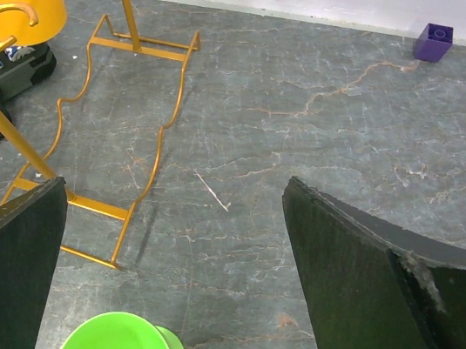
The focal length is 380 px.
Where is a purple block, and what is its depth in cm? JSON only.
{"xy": [433, 44], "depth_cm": 51.1}
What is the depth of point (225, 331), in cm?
39.9
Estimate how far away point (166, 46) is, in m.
0.594
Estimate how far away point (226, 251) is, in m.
0.439
